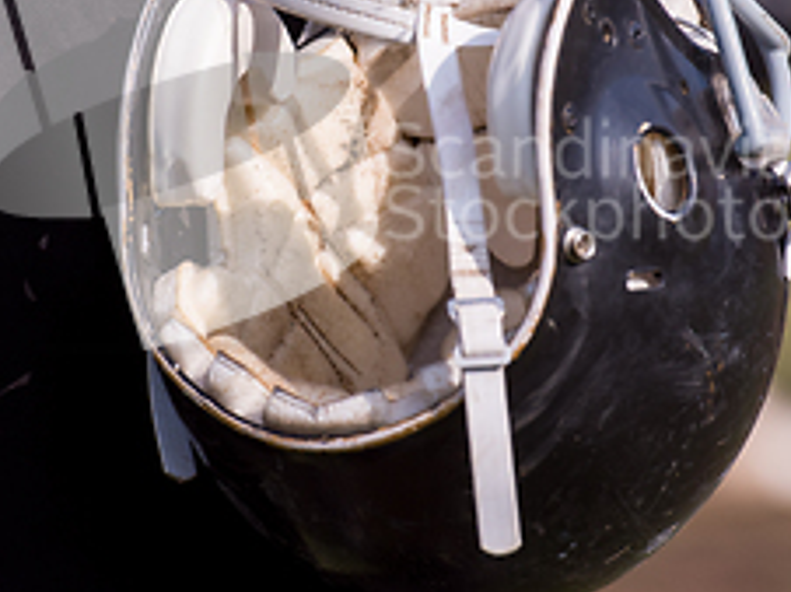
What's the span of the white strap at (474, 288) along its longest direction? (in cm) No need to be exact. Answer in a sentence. Physically, the white strap at (474, 288) is about 18 centimetres in length.
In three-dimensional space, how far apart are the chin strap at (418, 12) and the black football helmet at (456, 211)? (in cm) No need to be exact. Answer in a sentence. The real-world distance between the chin strap at (418, 12) and the black football helmet at (456, 211) is approximately 8 centimetres.
